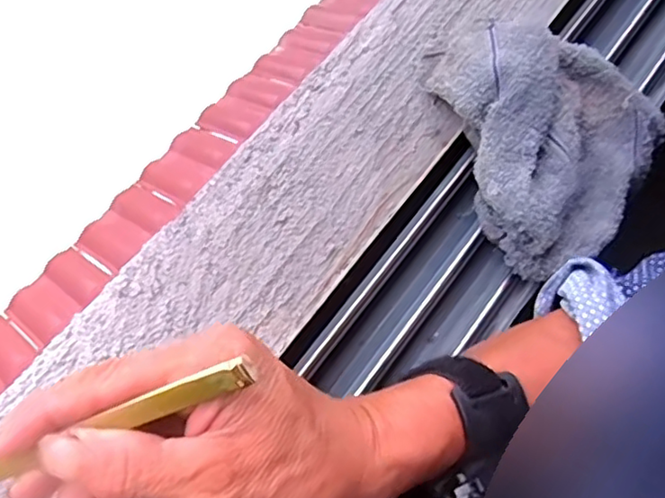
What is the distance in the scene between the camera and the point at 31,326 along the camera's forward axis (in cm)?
136.7

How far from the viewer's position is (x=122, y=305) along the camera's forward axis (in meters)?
0.38

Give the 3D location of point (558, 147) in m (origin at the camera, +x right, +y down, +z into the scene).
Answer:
(0.141, -0.063, 0.388)

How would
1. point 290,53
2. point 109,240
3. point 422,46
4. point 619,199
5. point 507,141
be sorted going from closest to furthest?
1. point 507,141
2. point 619,199
3. point 422,46
4. point 109,240
5. point 290,53

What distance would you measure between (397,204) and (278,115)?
0.340ft

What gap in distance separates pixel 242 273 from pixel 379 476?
0.18 meters

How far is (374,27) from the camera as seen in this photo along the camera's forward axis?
461 millimetres

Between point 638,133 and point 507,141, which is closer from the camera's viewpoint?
point 507,141

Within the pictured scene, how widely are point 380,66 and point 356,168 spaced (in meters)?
0.08

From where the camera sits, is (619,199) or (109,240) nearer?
(619,199)

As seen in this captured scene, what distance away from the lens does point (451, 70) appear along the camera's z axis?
41.7cm

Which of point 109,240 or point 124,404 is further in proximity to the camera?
point 109,240

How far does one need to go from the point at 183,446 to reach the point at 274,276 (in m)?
0.18

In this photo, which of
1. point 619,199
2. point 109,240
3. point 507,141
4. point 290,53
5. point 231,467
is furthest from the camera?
point 290,53

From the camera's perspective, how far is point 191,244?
394 millimetres

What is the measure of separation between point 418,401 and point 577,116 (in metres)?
0.24

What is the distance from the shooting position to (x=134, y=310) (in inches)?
14.82

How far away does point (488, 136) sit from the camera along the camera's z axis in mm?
374

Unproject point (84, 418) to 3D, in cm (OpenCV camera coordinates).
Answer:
(-9.0, 6.1, 22.6)

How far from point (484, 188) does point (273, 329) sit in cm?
15.4

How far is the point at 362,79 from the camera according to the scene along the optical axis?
0.45 metres

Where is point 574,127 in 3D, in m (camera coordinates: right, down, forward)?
(0.155, -0.078, 0.398)

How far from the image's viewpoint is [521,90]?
0.37m
